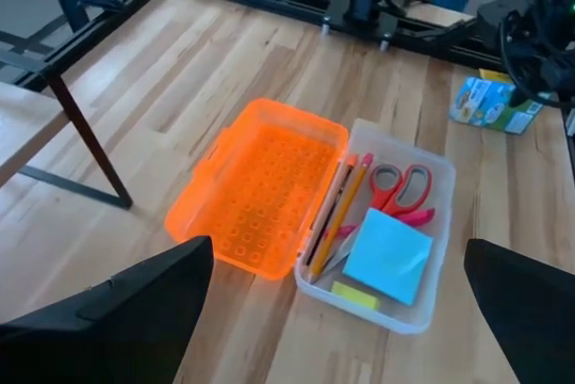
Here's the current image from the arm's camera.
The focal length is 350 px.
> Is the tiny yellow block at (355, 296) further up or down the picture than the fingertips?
down
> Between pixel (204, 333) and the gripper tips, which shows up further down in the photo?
pixel (204, 333)
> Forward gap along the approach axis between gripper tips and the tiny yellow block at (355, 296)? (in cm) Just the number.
19.0
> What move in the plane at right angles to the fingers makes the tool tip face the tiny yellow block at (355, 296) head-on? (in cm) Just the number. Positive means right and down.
(2.8, 15.4)
